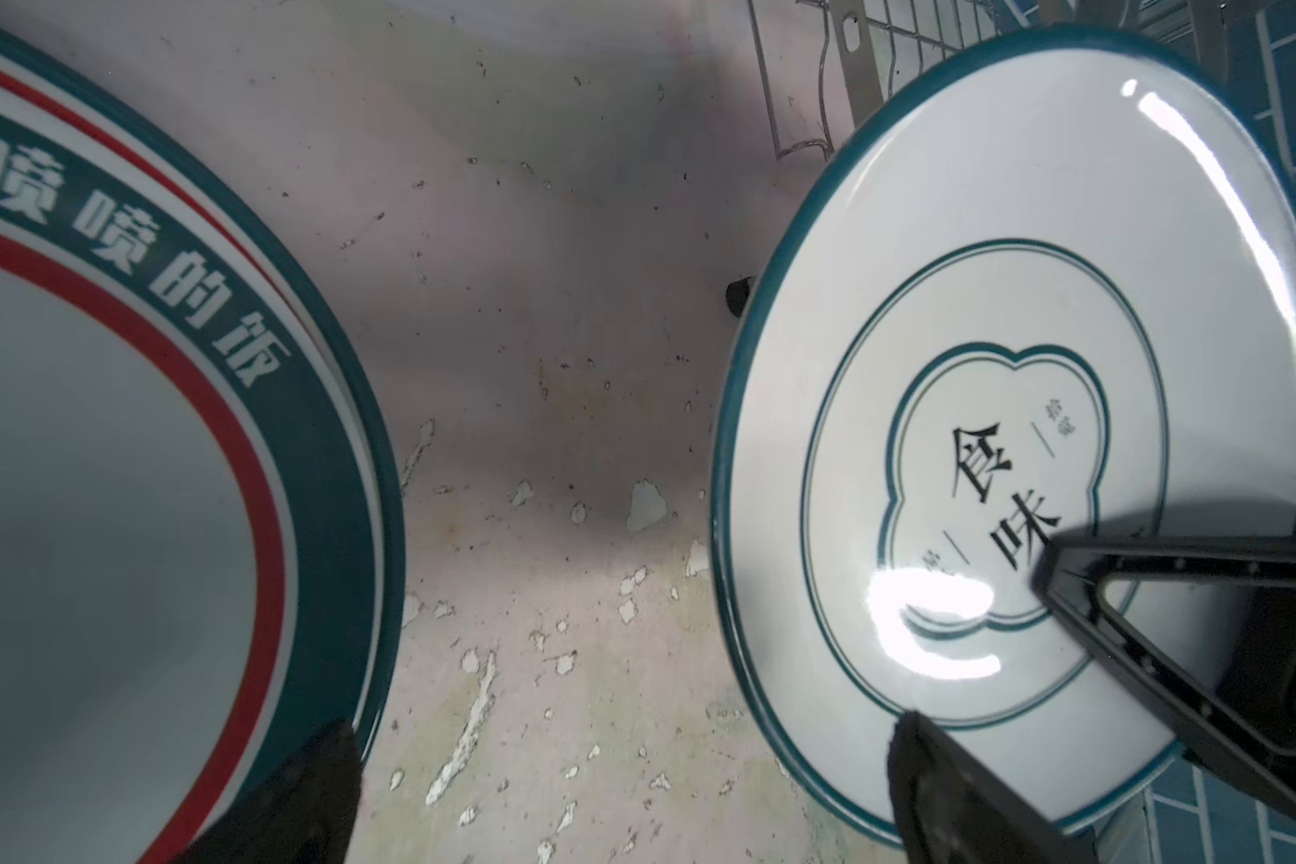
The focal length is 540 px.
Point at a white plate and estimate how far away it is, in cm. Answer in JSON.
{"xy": [1029, 354], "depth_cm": 13.8}
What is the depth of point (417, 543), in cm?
15.8
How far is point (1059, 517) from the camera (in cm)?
14.8
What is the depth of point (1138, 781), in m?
0.150
